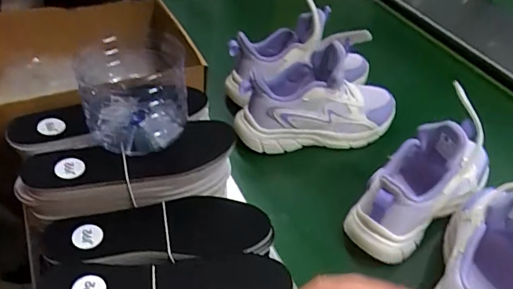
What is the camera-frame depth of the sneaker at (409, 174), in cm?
51.7
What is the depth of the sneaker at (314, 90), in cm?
61.5
